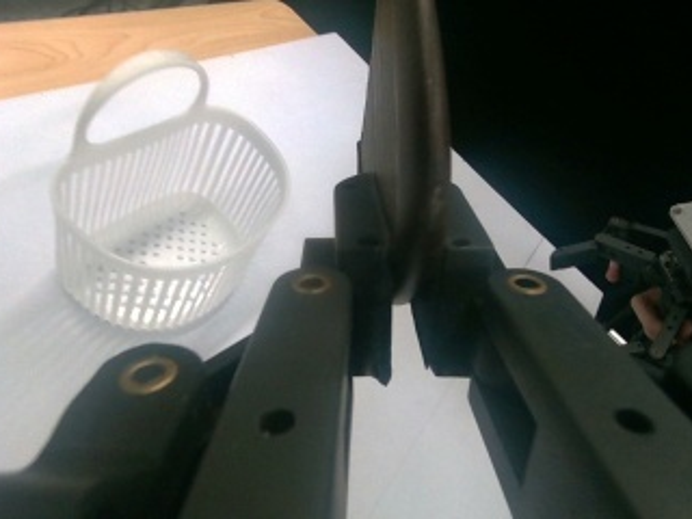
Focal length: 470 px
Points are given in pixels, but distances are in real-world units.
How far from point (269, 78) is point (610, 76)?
Approximately 466 mm.
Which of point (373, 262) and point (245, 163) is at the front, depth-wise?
Point (373, 262).
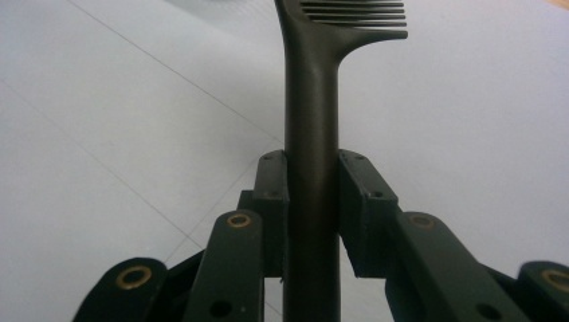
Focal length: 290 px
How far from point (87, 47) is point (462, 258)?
Approximately 307 mm.
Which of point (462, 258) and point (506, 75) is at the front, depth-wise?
Point (462, 258).
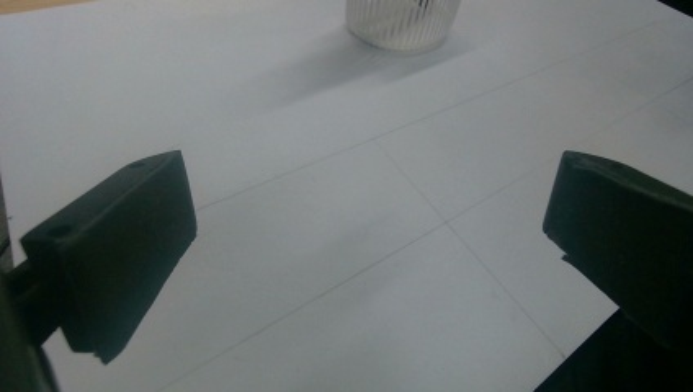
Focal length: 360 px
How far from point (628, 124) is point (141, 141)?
Approximately 443 mm.
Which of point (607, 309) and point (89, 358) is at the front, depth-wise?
Point (89, 358).
